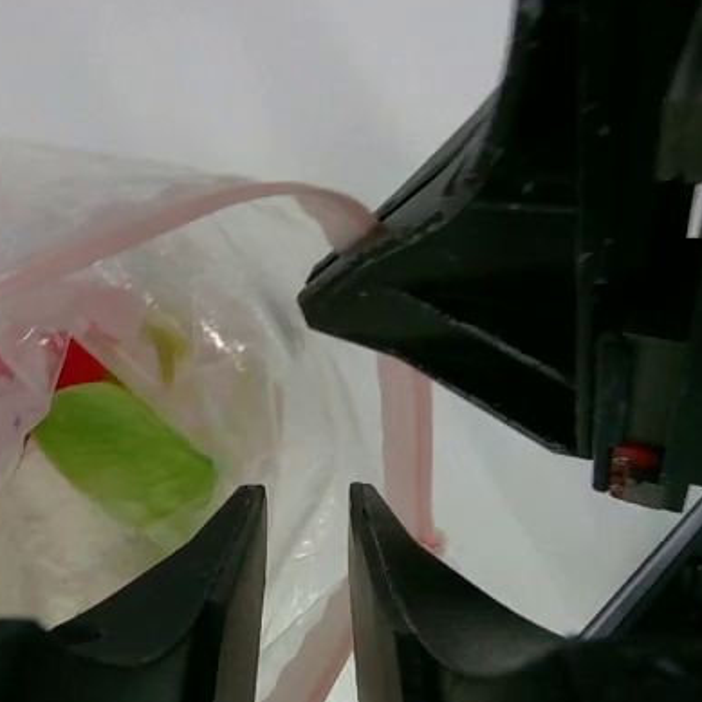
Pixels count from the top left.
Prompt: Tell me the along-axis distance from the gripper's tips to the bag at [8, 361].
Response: 11.3 cm ahead.

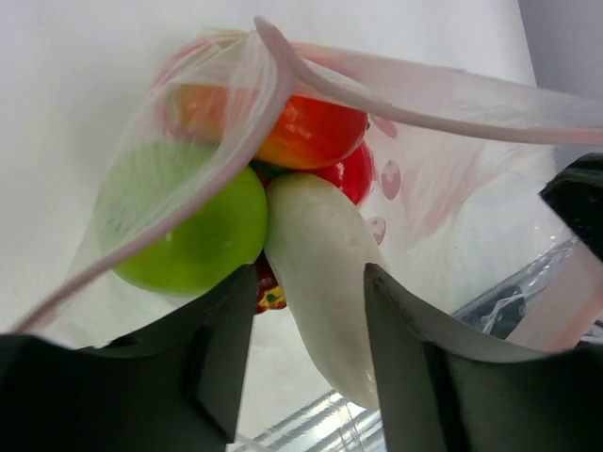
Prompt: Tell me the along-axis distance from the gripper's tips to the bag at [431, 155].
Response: 29.1 cm ahead.

